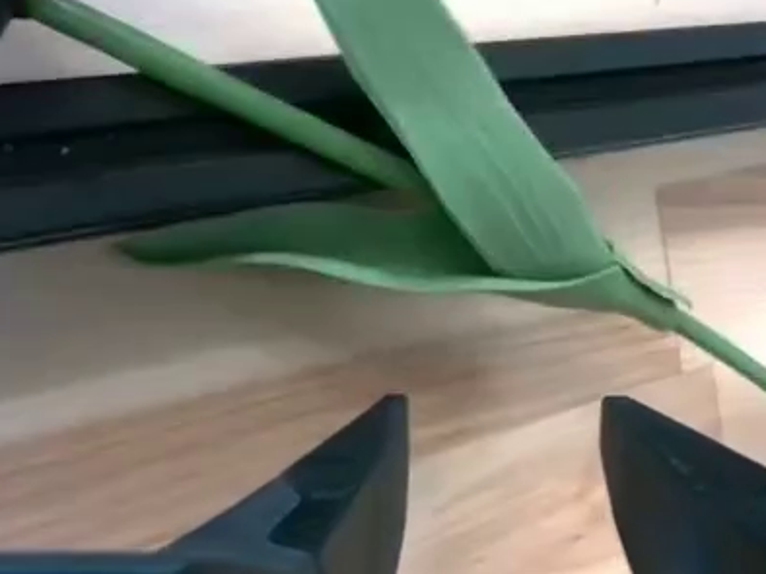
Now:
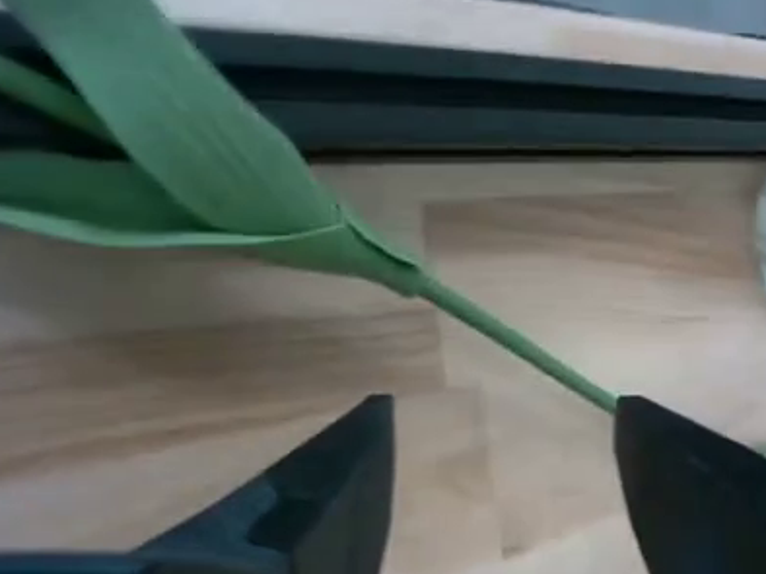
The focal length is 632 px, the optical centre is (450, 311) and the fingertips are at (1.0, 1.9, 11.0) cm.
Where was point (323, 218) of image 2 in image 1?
[599, 261]
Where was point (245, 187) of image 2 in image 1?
[540, 238]
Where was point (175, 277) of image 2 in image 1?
[436, 301]
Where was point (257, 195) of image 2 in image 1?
[548, 244]
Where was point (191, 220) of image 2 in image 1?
[486, 269]
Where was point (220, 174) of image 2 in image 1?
[521, 226]
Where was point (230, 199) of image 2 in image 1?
[524, 249]
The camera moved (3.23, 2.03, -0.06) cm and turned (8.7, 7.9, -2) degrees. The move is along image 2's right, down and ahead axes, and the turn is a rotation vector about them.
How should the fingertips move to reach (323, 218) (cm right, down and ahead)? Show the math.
In image 1: (599, 261)
Lens distortion: small
Without the rotation = (599, 261) rotated by (-8.7, -7.9, 2) degrees = (509, 361)
Disparity in x = 509 - 323 = 186 px
Pixels from centre = 509 - 450 = 59 px
Depth = (focal length * move right - pixels from centre * move ahead) / disparity = (632 * 3.23 - 59 * (-0.06)) / 186 = (2041.36 - (-3.54)) / 186 = 2044.9 / 186 = 11.0 cm
Right of the camera = (x - centre x) * depth / focal length = (323 - 450) * 11.0 / 632 = -2.2 cm
Down from the camera = (y - centre y) * depth / focal length = (218 - 311) * 11.0 / 632 = -1.6 cm
From the fingertips = (right, down, depth) - fingertips = (-2.2, -1.6, 11.0) - (1.0, 1.9, 11.0) = (-3.2, -3.5, 0.0) cm
Between the fingers? no
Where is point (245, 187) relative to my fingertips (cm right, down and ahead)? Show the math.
In image 1: (540, 238)
Lens distortion: small
Without the rotation = (540, 238) rotated by (-8.7, -7.9, 2) degrees = (453, 336)
Disparity in x = 453 - 245 = 208 px
Pixels from centre = 453 - 450 = 3 px
Depth = (focal length * move right - pixels from centre * move ahead) / disparity = (632 * 3.23 - 3 * (-0.06)) / 208 = (2041.36 - (-0.18)) / 208 = 2041.54 / 208 = 9.8 cm
Right of the camera = (x - centre x) * depth / focal length = (245 - 450) * 9.8 / 632 = -3.2 cm
Down from the camera = (y - centre y) * depth / focal length = (187 - 311) * 9.8 / 632 = -1.9 cm
From the fingertips = (right, down, depth) - fingertips = (-3.2, -1.9, 9.8) - (1.0, 1.9, 11.0) = (-4.2, -3.8, -1.2) cm
Between the fingers? no
